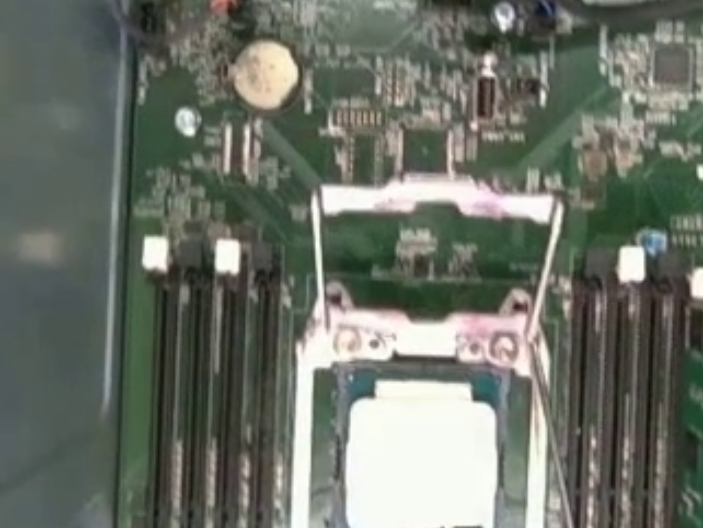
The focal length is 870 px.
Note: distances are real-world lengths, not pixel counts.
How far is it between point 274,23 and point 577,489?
0.17m

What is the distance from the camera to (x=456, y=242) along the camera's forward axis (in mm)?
261

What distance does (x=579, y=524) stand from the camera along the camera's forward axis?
0.26m

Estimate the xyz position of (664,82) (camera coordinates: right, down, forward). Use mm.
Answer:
(95, -55, 257)

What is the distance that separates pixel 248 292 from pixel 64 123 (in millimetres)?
74

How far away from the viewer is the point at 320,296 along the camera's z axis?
26.0 cm

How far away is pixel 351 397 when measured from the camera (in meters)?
0.26

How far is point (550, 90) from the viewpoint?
0.848 feet

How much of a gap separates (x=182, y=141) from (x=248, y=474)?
10.2cm

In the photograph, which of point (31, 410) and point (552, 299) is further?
point (552, 299)

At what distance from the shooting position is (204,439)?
265 mm

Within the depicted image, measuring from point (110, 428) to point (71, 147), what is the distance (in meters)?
0.09

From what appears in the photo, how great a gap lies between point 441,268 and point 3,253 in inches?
4.90

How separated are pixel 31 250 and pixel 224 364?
7.5cm

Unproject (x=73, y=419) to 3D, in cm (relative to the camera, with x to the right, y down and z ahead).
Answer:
(-7.3, 4.1, 23.6)

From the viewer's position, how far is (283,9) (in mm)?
262

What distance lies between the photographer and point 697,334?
0.24 m

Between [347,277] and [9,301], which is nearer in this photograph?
[9,301]

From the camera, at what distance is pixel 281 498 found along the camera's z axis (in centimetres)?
26.5

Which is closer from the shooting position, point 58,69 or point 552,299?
point 58,69

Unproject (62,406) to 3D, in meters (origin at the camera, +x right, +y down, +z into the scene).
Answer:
(-0.074, 0.036, 0.229)
